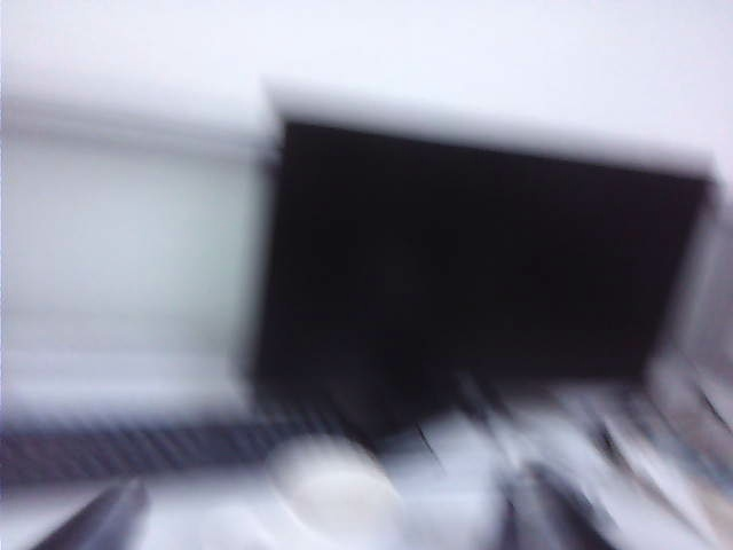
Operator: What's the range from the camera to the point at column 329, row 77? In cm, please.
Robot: I'd estimate 61.1cm.
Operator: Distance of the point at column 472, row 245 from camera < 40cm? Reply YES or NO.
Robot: NO.
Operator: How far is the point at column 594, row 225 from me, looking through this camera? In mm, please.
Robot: About 595mm from the camera.
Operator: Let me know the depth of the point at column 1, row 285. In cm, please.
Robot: I'd say 56.1cm.
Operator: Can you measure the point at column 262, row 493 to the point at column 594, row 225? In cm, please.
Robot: Around 46.6cm.
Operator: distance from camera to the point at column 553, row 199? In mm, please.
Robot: Close to 574mm.
